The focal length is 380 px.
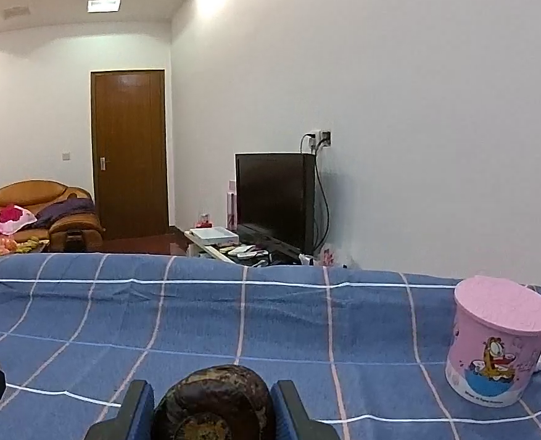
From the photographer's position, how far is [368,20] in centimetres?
134.9

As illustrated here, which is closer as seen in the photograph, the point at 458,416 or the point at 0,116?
the point at 458,416

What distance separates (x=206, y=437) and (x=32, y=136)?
4.51 metres

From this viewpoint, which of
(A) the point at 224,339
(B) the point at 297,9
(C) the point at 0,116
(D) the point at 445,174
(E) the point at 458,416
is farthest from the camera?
(C) the point at 0,116

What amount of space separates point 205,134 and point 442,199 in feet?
8.24

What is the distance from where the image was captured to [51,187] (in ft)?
11.56

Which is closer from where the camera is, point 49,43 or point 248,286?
point 248,286

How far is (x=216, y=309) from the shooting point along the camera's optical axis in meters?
0.38

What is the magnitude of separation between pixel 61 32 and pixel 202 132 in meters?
2.33

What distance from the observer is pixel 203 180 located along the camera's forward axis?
11.231 feet

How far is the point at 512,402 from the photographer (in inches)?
10.04

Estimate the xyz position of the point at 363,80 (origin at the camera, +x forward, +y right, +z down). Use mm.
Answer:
(1446, 387, -574)

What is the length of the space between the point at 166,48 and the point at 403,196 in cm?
395.5

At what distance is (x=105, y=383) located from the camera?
27.3 centimetres

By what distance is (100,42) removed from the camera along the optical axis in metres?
3.86

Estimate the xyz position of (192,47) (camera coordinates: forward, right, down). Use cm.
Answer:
(346.6, -70.1, -175.6)

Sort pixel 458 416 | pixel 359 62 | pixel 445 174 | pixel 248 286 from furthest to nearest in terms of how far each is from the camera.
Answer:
pixel 359 62, pixel 445 174, pixel 248 286, pixel 458 416

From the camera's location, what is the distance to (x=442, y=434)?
0.23 meters

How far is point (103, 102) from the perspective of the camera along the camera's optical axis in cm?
398.2

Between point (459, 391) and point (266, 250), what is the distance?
1.68 m

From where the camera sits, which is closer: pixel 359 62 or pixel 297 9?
pixel 359 62

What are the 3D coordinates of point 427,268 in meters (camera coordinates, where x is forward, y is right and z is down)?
(1.211, 0.541, 0.144)

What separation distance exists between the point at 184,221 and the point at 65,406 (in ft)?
13.04
